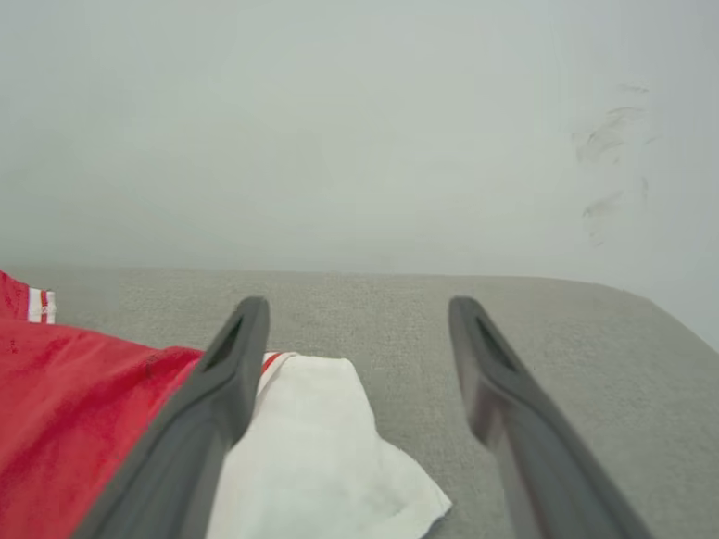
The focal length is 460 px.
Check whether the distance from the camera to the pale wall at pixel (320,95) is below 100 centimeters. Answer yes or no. Yes.
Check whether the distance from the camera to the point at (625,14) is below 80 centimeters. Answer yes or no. Yes.
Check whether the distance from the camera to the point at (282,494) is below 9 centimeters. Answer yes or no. No.
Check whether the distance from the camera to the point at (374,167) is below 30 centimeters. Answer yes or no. No.
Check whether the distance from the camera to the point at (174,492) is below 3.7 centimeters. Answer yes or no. No.
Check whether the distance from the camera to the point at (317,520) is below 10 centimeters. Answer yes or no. No.
